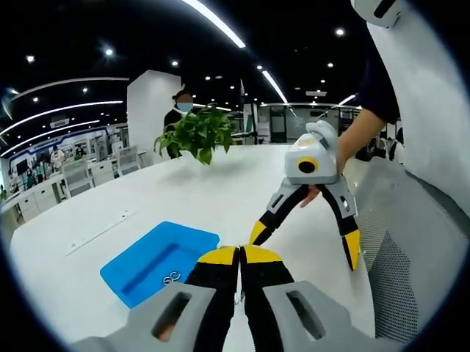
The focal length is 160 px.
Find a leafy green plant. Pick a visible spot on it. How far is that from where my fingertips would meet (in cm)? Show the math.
Where the fingertips would meet: at (242, 248), depth: about 11.6 cm
Leafy green plant: at (201, 131), depth: about 60.7 cm
Forward = object depth - fingertip depth = 60.7 - 11.6 = 49.1 cm
Right of the fingertips: about -15.3 cm
Down from the fingertips: about -24.3 cm
Straight-line distance = sqrt(forward^2 + right^2 + down^2) = sqrt(49.1^2 + (-15.3)^2 + (-24.3)^2) = 56.9 cm
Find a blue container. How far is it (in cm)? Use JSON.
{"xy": [164, 257], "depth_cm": 23.0}
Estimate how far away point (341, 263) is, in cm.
18.4
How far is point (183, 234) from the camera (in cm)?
24.9
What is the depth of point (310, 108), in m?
5.059
